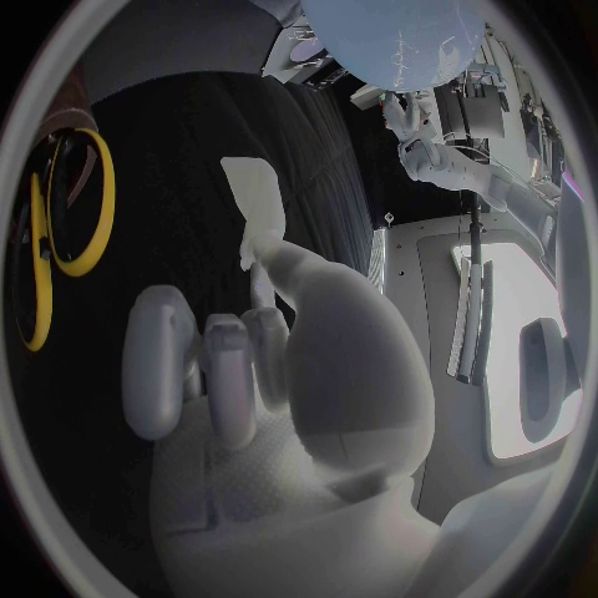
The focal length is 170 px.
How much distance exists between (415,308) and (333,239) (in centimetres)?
106.9

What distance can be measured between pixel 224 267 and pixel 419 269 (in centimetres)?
210.2

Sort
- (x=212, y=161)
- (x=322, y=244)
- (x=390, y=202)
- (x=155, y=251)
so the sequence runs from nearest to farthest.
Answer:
1. (x=155, y=251)
2. (x=212, y=161)
3. (x=322, y=244)
4. (x=390, y=202)

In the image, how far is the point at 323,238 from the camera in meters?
1.16

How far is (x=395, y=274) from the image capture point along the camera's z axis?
1893 mm

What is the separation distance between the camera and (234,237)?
23.03 inches

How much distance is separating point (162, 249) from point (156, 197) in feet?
0.43

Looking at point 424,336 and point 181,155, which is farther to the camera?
point 424,336

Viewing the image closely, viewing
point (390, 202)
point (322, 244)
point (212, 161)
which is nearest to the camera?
point (212, 161)

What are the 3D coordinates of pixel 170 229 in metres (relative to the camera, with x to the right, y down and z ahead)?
(-0.364, -0.162, 0.392)

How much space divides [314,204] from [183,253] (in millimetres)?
895

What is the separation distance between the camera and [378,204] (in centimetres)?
243.2

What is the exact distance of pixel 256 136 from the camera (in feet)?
2.15

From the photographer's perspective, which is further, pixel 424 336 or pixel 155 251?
pixel 424 336

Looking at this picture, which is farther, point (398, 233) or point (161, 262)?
point (398, 233)

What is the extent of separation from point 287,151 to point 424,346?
5.391 ft

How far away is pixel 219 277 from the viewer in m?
0.53

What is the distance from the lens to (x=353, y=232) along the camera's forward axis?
5.628ft

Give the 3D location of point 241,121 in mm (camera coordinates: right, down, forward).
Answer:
(-245, -654, 578)

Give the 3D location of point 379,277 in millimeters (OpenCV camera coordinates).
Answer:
(1130, -234, 2046)

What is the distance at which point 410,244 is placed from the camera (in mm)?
1993

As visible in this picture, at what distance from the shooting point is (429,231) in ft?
6.16

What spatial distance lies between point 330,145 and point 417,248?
5.128ft
